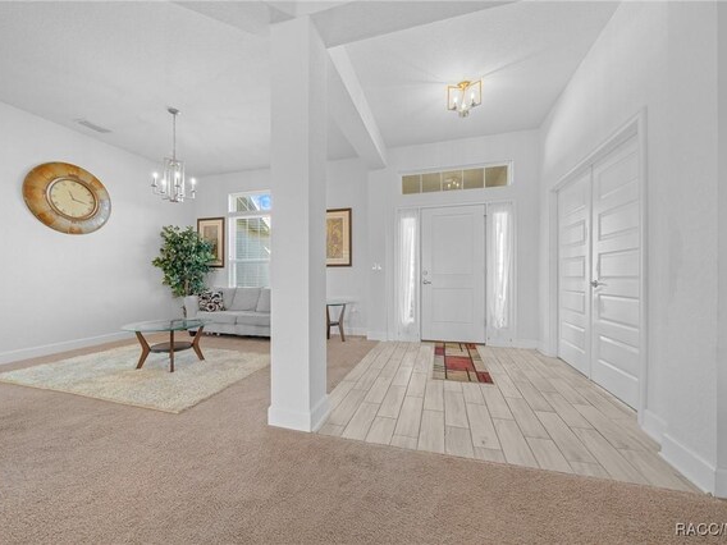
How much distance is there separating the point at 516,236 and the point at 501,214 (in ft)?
1.25

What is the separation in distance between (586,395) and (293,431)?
239 centimetres

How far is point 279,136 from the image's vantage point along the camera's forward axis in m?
1.95

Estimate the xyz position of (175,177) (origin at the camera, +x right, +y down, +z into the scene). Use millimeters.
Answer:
(-2314, -1169, 3599)

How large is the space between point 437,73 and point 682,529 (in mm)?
3525

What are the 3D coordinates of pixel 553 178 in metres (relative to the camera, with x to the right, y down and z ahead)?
(2.24, -1.11, 3.50)

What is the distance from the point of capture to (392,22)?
6.61 ft

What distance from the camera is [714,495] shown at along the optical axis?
52.4 inches

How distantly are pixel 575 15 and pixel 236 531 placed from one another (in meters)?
3.84

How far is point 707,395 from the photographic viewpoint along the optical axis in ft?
4.58

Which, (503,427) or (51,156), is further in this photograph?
(51,156)

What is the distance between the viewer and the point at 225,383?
8.95 feet

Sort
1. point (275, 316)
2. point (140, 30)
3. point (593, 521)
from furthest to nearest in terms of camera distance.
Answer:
point (140, 30) > point (275, 316) > point (593, 521)

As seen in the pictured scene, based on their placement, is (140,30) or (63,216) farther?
(63,216)

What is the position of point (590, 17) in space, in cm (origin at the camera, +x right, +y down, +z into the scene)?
(176, -198, 230)

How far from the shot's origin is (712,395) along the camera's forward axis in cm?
137

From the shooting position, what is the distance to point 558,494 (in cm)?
135

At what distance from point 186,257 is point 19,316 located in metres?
2.14

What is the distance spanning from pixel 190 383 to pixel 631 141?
13.6 feet

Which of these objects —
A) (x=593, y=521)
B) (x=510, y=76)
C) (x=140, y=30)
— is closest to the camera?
(x=593, y=521)

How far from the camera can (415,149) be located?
15.1 feet

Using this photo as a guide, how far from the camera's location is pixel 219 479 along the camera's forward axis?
1.45 meters

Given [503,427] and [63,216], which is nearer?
[503,427]
